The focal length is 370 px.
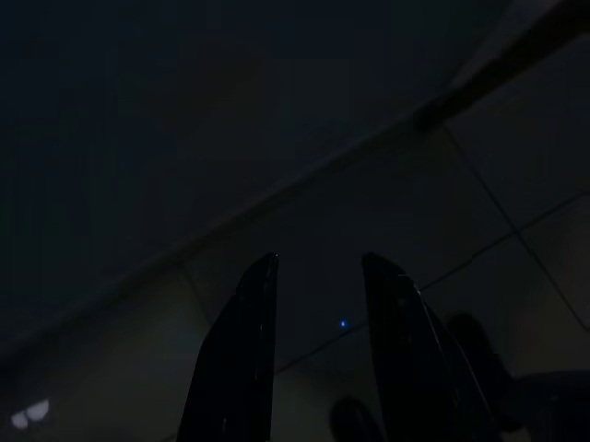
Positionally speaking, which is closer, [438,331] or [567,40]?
[438,331]

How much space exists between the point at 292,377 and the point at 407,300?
62.0cm

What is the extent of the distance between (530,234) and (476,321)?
0.185 m

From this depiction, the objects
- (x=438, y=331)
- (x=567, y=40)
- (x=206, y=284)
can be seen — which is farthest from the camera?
(x=206, y=284)

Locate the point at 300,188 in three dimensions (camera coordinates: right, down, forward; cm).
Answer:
(1.2, -6.3, 67.5)

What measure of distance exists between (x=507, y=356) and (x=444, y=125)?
0.424 meters

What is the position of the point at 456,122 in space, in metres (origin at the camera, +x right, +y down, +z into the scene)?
(0.302, -0.187, 0.687)

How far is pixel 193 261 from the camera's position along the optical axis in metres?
0.688

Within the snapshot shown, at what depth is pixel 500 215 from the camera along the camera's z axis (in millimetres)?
662

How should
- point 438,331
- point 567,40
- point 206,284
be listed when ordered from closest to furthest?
point 438,331
point 567,40
point 206,284

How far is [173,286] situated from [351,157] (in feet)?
1.330

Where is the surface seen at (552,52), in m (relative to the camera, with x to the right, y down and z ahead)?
(0.324, -0.215, 0.459)

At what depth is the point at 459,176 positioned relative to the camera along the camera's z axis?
2.211 ft

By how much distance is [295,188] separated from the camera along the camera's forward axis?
66.9 centimetres

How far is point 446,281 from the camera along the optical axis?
651 mm

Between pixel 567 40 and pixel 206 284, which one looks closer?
pixel 567 40

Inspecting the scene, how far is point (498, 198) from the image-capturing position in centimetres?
66.5

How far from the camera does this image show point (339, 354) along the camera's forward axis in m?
0.644

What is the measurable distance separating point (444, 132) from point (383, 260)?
0.666 meters

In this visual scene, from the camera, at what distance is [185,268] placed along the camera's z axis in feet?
2.256

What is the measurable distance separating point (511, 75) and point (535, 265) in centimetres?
33.3

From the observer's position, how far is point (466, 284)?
64.9 cm
